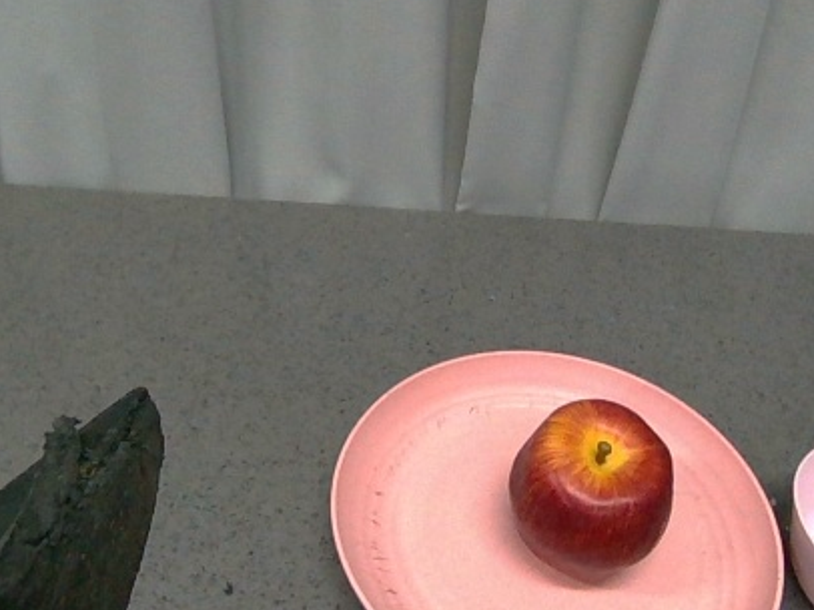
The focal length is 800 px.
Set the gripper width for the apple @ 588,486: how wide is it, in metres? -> Probably around 0.082 m.
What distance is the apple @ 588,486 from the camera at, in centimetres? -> It's 36.5 cm away.
